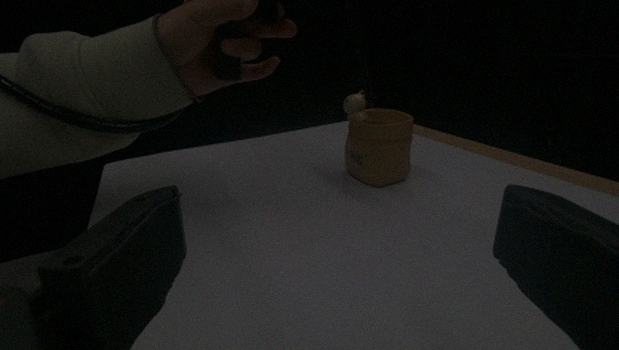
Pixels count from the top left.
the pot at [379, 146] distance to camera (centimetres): 35.8
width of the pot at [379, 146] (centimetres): 7.5
